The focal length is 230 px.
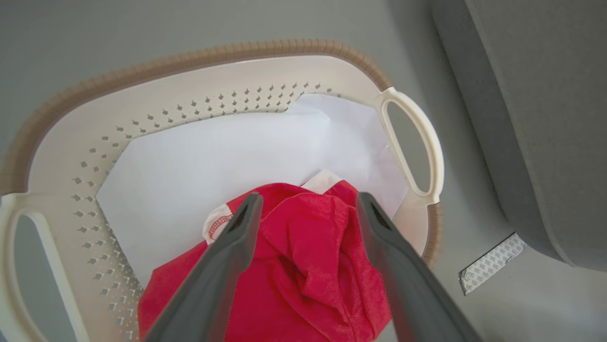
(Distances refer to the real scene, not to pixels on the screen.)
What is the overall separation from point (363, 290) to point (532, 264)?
0.516 m

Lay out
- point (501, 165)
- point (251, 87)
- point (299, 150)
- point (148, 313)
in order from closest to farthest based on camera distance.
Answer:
point (148, 313)
point (251, 87)
point (299, 150)
point (501, 165)

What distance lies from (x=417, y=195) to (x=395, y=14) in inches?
16.32

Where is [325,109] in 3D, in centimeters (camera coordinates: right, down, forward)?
(2.6, -8.5, 27.2)

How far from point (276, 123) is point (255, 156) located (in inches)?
1.90

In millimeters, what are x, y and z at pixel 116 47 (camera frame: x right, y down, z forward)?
(-247, -178, 293)

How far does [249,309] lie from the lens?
186mm

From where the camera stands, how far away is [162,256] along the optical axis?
0.696ft

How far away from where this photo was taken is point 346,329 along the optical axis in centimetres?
16.5

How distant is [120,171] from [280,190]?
0.484ft

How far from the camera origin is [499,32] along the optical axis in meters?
0.305

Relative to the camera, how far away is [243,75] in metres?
0.200

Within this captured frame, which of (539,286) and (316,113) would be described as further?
(539,286)

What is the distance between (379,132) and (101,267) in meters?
0.277

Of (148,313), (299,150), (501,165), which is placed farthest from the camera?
(501,165)

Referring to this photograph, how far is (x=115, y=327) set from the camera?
0.163 metres

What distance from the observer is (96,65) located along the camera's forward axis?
283mm

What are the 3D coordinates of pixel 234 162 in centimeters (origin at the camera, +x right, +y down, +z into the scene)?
(-7.4, -2.1, 25.1)

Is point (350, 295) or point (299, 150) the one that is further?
point (299, 150)

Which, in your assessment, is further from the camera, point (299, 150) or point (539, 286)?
point (539, 286)

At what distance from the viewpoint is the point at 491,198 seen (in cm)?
44.3

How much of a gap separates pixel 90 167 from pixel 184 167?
0.239ft

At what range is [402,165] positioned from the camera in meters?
0.231
